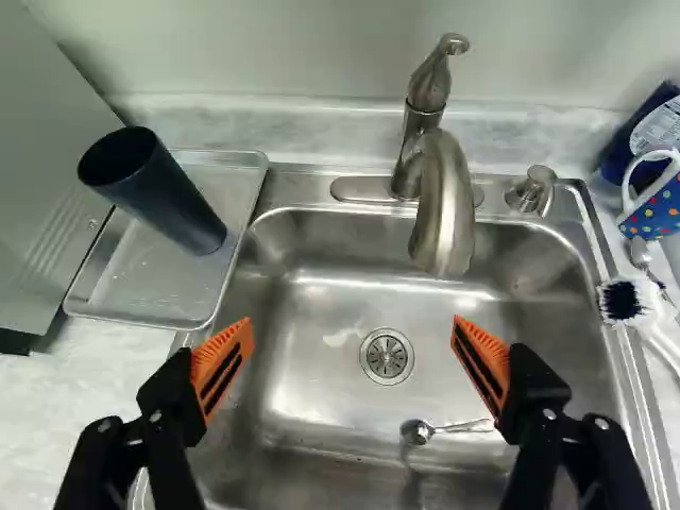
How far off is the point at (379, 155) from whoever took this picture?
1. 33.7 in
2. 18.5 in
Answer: 2
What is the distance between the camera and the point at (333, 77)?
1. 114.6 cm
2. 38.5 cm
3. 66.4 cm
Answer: 2
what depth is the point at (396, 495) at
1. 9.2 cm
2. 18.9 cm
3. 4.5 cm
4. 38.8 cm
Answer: 4
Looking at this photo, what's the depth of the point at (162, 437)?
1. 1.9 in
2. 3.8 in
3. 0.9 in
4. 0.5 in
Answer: 2
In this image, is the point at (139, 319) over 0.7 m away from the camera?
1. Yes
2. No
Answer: 2
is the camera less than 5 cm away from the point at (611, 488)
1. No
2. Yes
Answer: 1
